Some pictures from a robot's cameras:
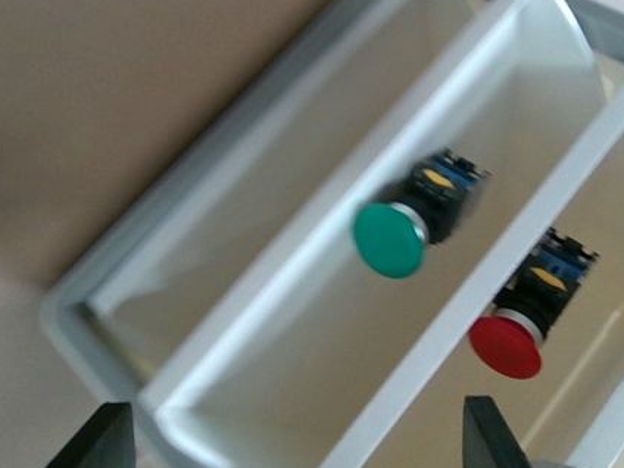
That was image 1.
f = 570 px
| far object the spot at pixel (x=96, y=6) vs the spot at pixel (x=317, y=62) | the spot at pixel (x=317, y=62) |
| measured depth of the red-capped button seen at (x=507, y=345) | 26.5 cm |
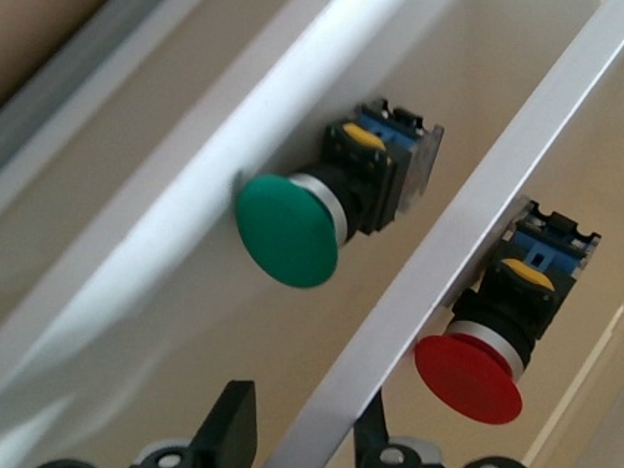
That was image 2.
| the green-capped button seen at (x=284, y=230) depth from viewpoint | 17.3 cm |
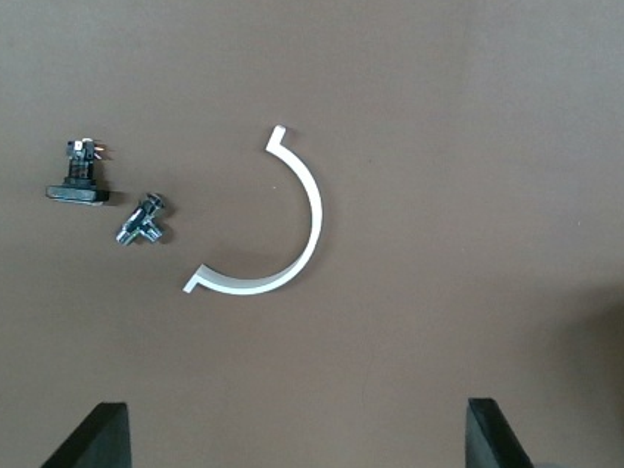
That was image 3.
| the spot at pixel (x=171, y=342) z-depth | 63.4 cm |
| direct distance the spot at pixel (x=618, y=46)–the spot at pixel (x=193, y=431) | 59.9 cm |
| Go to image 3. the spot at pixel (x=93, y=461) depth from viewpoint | 13.4 cm |
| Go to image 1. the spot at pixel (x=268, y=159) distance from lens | 28.5 cm |
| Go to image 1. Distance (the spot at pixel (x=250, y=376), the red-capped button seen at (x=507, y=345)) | 11.9 cm |
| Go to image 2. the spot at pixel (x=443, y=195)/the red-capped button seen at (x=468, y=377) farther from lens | the spot at pixel (x=443, y=195) |
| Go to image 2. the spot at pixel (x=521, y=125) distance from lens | 15.1 cm |
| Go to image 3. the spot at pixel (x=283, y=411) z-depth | 64.1 cm |
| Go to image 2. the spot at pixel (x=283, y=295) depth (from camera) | 22.6 cm |
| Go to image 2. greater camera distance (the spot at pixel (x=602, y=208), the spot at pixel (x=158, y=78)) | the spot at pixel (x=602, y=208) |
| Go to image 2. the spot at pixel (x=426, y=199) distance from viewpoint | 25.9 cm |
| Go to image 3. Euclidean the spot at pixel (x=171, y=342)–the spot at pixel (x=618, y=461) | 50.3 cm |
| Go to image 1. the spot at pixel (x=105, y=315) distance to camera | 28.4 cm |
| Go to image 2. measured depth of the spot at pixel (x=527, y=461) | 37.5 cm |
